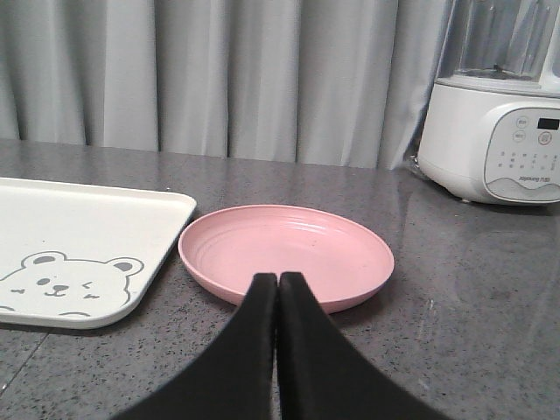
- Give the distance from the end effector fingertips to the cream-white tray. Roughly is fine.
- Straight-line range from the fingertips to the cream-white tray: 0.35 meters.
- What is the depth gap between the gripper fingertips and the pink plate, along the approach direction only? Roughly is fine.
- Ignoring sideways offset, the pink plate is ahead of the fingertips along the gripper's pointing direction by 0.27 meters.
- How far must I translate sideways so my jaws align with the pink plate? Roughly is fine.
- Centering the tool tip on the pink plate calls for a sideways translation of 0.07 meters to the right.
